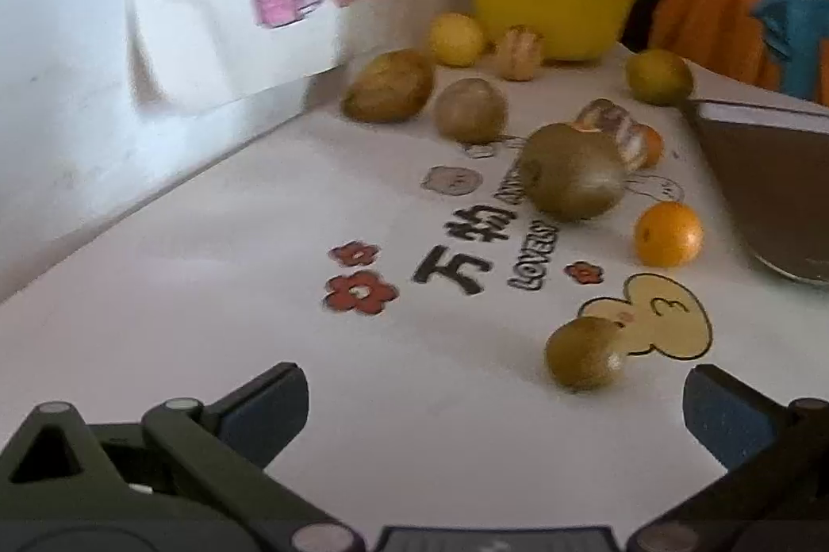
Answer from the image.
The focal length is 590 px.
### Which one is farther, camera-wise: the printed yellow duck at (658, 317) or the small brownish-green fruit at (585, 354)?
That's the printed yellow duck.

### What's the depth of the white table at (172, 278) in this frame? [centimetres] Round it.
Approximately 23 centimetres.

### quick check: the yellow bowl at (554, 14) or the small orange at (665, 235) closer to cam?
Closer: the small orange

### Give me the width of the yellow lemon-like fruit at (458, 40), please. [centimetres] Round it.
6 centimetres, roughly.

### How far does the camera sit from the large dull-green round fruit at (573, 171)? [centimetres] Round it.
Roughly 30 centimetres from the viewpoint.

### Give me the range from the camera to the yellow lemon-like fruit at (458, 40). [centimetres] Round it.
Approximately 56 centimetres.

